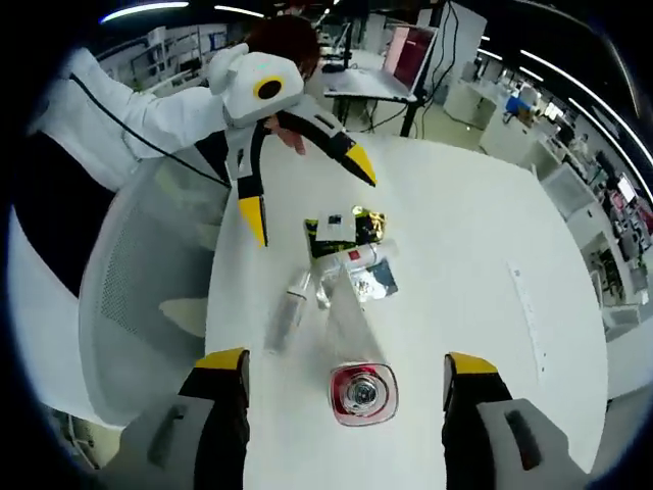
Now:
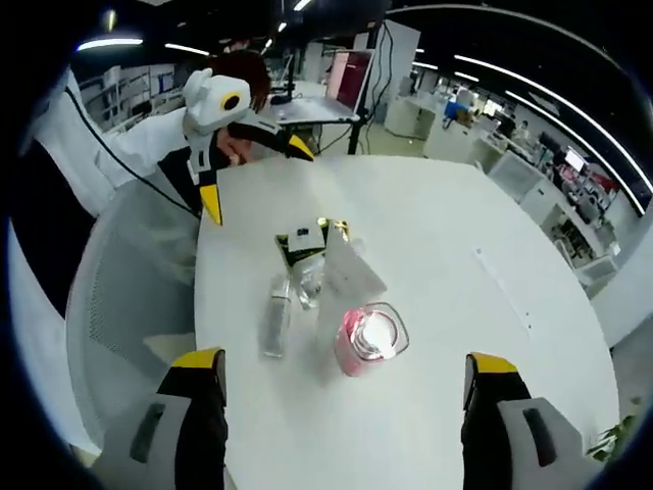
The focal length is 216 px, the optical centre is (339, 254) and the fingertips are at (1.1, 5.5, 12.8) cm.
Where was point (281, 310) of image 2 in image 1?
[294, 308]
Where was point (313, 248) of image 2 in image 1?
[343, 241]
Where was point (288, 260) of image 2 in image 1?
[312, 251]
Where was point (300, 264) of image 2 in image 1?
[324, 260]
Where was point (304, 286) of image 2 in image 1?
[324, 283]
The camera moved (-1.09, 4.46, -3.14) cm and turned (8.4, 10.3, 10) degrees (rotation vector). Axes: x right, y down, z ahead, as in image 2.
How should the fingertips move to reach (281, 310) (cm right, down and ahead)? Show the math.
Same point in image 1: (294, 308)
Lens distortion: small
Without the rotation = (294, 308) rotated by (-8.4, -10.3, -10) degrees = (262, 359)
Parallax in y = 359 - 310 = 49 px
Pixels from centre = 359 - 254 = 105 px
Depth = (focal length * move down - pixels from centre * move ahead) / parallax = (216 * 4.46 - 105 * (-3.14)) / 49 = (963.36 - (-329.7)) / 49 = 1293.06 / 49 = 26.4 cm
Right of the camera ≈ -7.5 cm
Down from the camera ≈ 7.2 cm
From the fingertips = (right, down, depth) - fingertips = (-7.5, 7.2, 26.4) - (1.1, 5.5, 12.8) = (-8.6, 1.7, 13.6) cm
Would closing now pinch that exact spot? no
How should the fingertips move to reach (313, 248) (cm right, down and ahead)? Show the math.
Same point in image 1: (343, 241)
Lens distortion: small
Without the rotation = (343, 241) rotated by (-8.4, -10.3, -10) degrees = (304, 276)
Parallax in y = 276 - 248 = 28 px
Pixels from centre = 276 - 254 = 22 px
Depth = (focal length * move down - pixels from centre * move ahead) / parallax = (216 * 4.46 - 22 * (-3.14)) / 28 = (963.36 - (-69.08)) / 28 = 1032.44 / 28 = 36.9 cm
Right of the camera = (x - centre x) * depth / focal length = (313 - 339) * 36.9 / 216 = -4.4 cm
Down from the camera = (y - centre y) * depth / focal length = (248 - 254) * 36.9 / 216 = -1.0 cm
From the fingertips = (right, down, depth) - fingertips = (-4.4, -1.0, 36.9) - (1.1, 5.5, 12.8) = (-5.5, -6.5, 24.1) cm
Would closing now pinch that exact spot? no
